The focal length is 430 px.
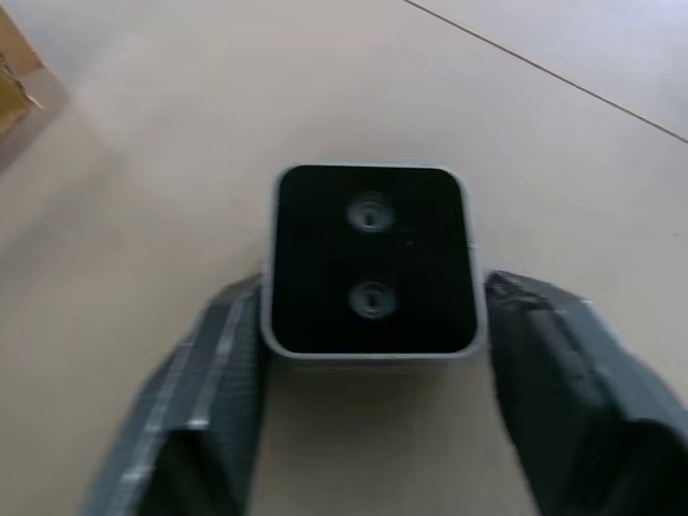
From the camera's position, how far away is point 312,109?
0.399ft

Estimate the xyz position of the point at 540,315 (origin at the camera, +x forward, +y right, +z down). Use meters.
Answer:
(0.072, 0.034, 0.010)

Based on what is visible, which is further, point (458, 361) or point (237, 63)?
point (237, 63)

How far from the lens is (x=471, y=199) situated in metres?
0.108

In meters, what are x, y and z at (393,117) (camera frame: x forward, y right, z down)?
(0.122, 0.016, -0.040)

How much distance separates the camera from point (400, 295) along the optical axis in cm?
8.8

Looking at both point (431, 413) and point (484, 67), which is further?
point (484, 67)

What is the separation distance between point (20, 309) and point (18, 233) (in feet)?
0.067

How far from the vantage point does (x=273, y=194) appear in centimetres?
9.5

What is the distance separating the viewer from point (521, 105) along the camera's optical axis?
0.422 ft

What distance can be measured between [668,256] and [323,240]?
9.1 cm

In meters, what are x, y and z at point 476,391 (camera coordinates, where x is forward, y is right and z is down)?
(0.086, 0.028, 0.027)

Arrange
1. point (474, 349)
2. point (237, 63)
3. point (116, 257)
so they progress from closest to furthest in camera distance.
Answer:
point (474, 349) → point (116, 257) → point (237, 63)

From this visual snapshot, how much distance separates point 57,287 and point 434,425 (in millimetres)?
90

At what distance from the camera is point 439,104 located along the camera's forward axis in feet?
0.413

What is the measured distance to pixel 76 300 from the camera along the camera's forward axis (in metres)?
0.097

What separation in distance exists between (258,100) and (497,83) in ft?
0.241

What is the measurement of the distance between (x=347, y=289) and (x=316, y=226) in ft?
0.052

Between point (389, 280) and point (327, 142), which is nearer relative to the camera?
point (389, 280)

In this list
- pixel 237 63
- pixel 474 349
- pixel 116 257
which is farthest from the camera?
pixel 237 63

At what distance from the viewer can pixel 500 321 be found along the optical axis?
0.086 meters

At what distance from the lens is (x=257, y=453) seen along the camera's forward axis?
0.255 ft

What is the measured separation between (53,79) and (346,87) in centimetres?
8.6
